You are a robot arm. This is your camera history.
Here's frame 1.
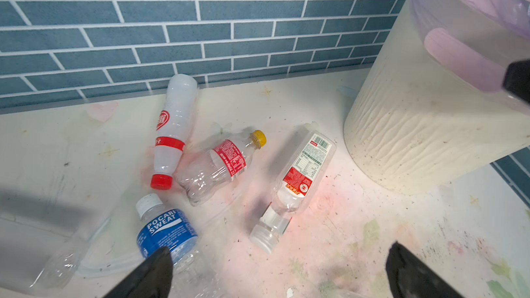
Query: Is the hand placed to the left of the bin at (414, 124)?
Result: yes
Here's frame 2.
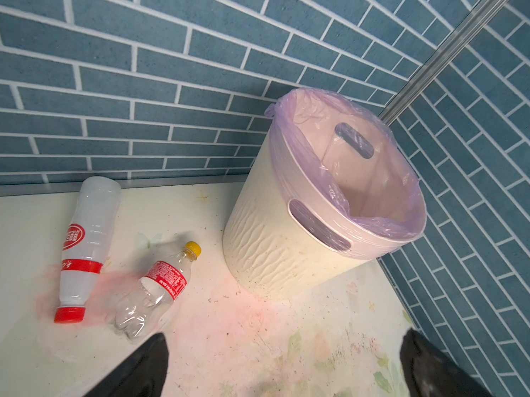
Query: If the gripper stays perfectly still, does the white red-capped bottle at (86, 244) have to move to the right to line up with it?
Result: yes
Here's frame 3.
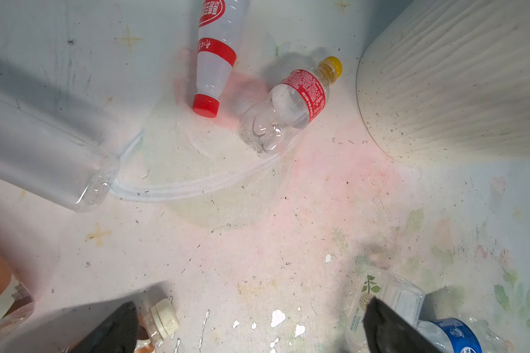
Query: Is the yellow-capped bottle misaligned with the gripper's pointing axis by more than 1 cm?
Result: yes
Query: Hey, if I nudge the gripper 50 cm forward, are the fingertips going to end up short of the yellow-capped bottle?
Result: no
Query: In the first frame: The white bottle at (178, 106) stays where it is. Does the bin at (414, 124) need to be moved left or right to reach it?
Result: left
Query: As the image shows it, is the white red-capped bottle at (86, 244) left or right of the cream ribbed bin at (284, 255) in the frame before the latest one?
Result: left
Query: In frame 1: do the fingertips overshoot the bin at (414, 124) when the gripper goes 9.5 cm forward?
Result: no
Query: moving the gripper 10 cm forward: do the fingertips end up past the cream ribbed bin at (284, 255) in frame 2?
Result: no
